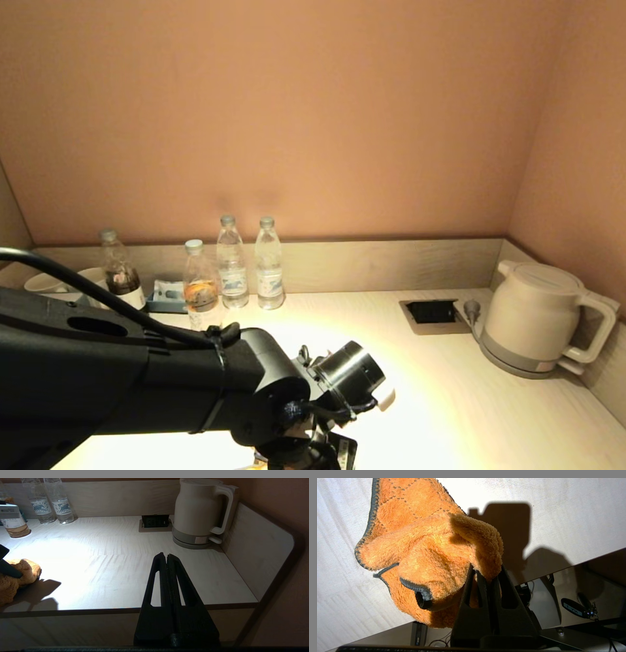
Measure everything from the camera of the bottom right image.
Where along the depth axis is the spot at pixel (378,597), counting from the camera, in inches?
7.8 in
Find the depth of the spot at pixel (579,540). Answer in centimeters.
18.1 cm
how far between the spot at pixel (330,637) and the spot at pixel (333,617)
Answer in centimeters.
3.5 cm
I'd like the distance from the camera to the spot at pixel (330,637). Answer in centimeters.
21.8 cm
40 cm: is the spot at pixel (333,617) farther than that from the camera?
No
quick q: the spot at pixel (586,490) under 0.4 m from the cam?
Yes
